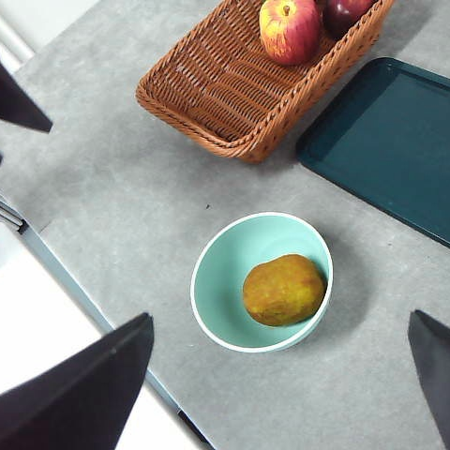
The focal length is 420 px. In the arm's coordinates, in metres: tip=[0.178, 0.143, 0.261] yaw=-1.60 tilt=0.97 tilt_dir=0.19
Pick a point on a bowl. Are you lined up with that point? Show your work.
Bowl: pixel (218, 280)
Going straight down, the gripper lands at: (375, 430)
Offset right in the picture ≈ -0.126 m
Offset up in the picture ≈ 0.122 m
Picture right, in the arm's axes = (cos(yaw), sin(yaw)) = (cos(-1.60), sin(-1.60)) = (-0.029, -1.000)
Picture up, in the arm's axes = (-sin(yaw), cos(yaw)) = (1.000, -0.029)
Move = offset right × picture right + offset up × picture up = -0.126 × (-0.029, -1.000) + 0.122 × (1.000, -0.029) = (0.126, 0.122) m
Goal = tip + move = (0.178, 0.143) + (0.126, 0.122) = (0.304, 0.265) m
Distance to move = √(0.126² + 0.122²) = 0.175 m
Lined up (within 0.02 m)? 0.175 ≥ 0.02, so no
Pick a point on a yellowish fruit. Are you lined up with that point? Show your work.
Yellowish fruit: pixel (285, 290)
Going straight down, the gripper lands at: (375, 430)
Offset right in the picture ≈ -0.056 m
Offset up in the picture ≈ 0.096 m
Picture right, in the arm's axes = (cos(yaw), sin(yaw)) = (cos(-1.60), sin(-1.60)) = (-0.029, -1.000)
Picture up, in the arm's axes = (-sin(yaw), cos(yaw)) = (1.000, -0.029)
Move = offset right × picture right + offset up × picture up = -0.056 × (-0.029, -1.000) + 0.096 × (1.000, -0.029) = (0.098, 0.053) m
Goal = tip + move = (0.178, 0.143) + (0.098, 0.053) = (0.276, 0.196) m
Distance to move = √(0.098² + 0.053²) = 0.111 m
Lined up (within 0.02 m)? 0.111 ≥ 0.02, so no
